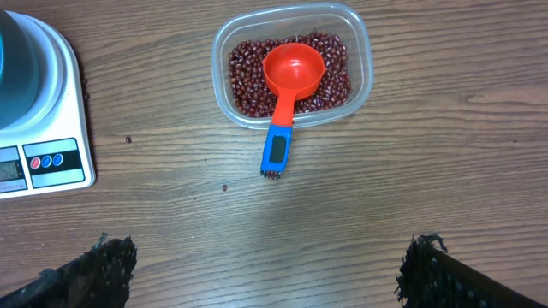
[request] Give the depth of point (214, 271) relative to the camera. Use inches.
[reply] Point (214, 271) sits about 13.9in away.
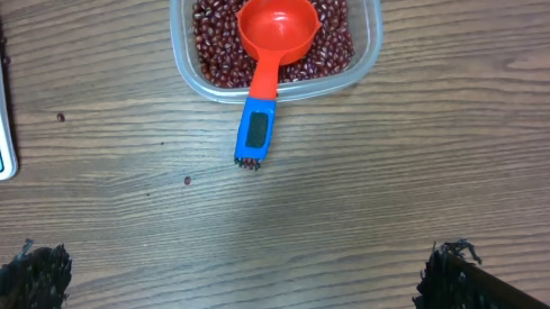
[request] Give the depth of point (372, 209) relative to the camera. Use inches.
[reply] Point (372, 209) sits about 14.1in away.
